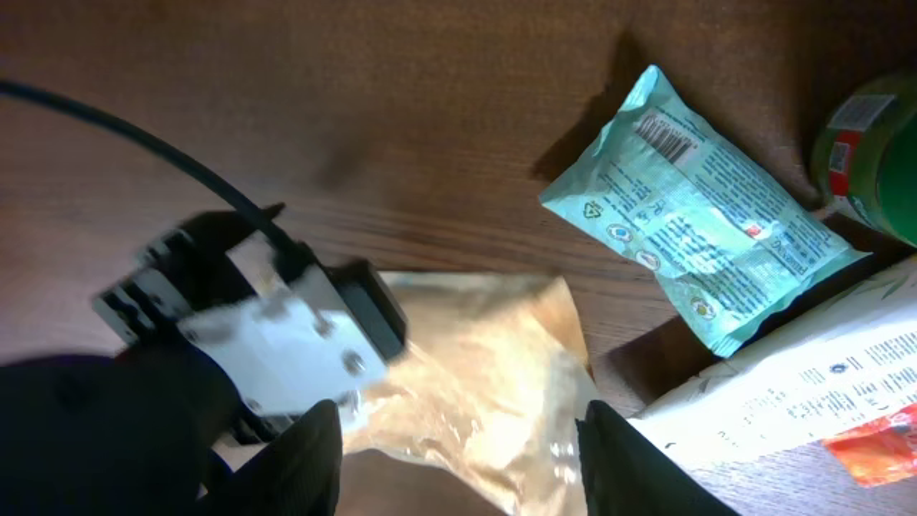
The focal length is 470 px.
Question: Which side of the teal pouch @ x=664, y=191, right or left as the camera sees it, would you poke so that it slides closer to the white printed label @ x=857, y=113?
Answer: Left.

Question: Which direction, right or left, would the teal pouch @ x=664, y=191 travel in this view if relocated farther from the gripper on the same side?
Answer: Right.

